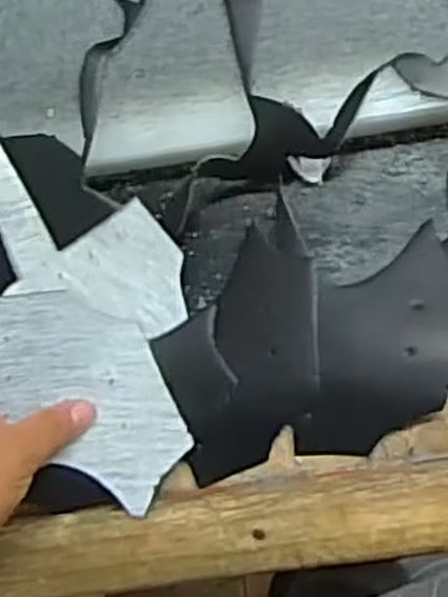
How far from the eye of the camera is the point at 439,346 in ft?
1.486

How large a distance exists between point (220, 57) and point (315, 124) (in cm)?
7.1

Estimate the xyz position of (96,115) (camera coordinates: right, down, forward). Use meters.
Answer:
(-0.075, -0.109, 0.500)

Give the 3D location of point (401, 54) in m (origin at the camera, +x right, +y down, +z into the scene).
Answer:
(0.100, -0.139, 0.458)

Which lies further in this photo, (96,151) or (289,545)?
(96,151)

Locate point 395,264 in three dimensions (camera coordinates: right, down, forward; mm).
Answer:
(100, -20, 477)

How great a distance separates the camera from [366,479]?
44.7cm

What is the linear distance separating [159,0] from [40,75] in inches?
3.34

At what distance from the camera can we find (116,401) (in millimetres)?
487

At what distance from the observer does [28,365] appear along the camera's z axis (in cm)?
47.0

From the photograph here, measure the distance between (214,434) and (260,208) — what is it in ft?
0.446

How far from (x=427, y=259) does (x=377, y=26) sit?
13.7 centimetres

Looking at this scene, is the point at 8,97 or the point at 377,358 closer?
the point at 377,358

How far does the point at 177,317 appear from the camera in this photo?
50.1 centimetres

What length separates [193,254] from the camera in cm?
51.1

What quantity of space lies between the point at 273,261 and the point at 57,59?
179 millimetres

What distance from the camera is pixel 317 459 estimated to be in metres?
0.471

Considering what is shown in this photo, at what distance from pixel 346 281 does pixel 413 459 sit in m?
0.108

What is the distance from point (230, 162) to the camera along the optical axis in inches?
19.16

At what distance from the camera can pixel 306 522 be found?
1.423 feet

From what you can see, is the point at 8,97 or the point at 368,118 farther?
the point at 8,97
